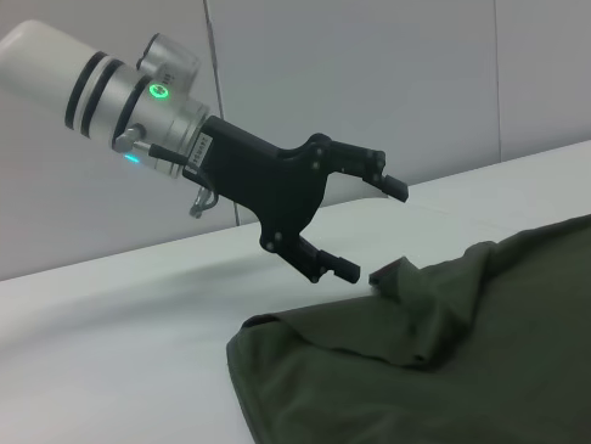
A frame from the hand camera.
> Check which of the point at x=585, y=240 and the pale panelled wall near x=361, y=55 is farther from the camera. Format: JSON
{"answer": "pale panelled wall near x=361, y=55"}
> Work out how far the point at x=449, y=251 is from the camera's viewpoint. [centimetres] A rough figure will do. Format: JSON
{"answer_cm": 67}
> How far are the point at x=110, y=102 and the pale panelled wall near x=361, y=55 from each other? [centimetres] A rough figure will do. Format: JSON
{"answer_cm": 45}
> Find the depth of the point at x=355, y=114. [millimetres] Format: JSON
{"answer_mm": 896}
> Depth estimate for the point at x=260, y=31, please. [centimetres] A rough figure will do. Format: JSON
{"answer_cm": 82}
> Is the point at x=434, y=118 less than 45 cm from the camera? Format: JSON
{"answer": false}
